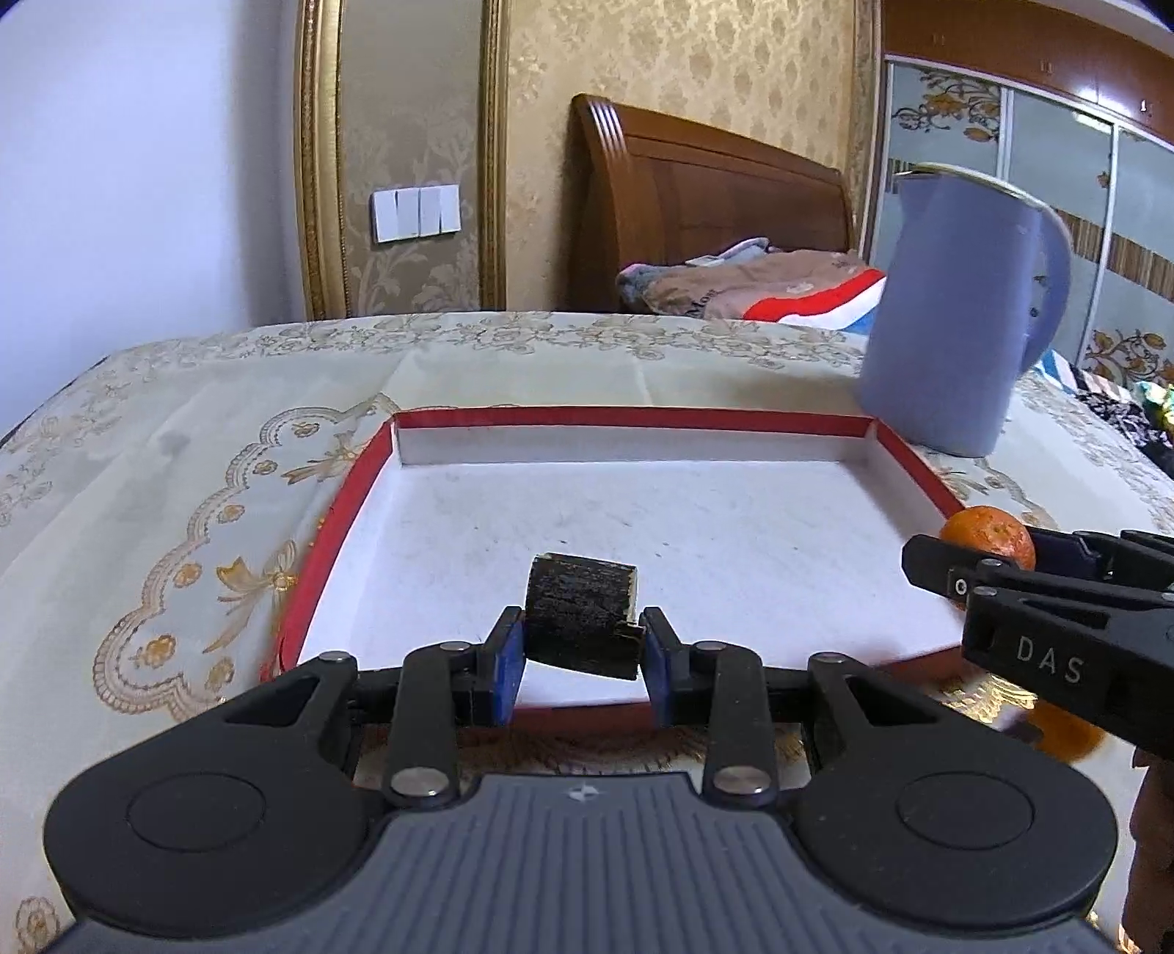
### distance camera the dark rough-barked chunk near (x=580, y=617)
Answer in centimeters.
Close to 14.1 centimeters.

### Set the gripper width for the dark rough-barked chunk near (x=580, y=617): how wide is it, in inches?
I'd estimate 1.1 inches.

